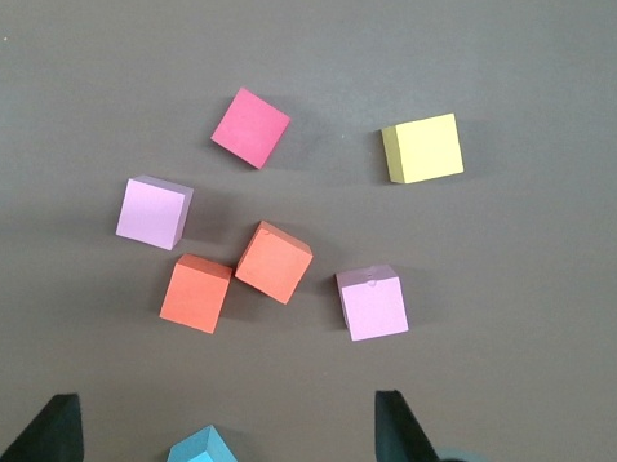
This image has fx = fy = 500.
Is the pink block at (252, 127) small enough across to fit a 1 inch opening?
No

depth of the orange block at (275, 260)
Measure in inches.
20.1 inches

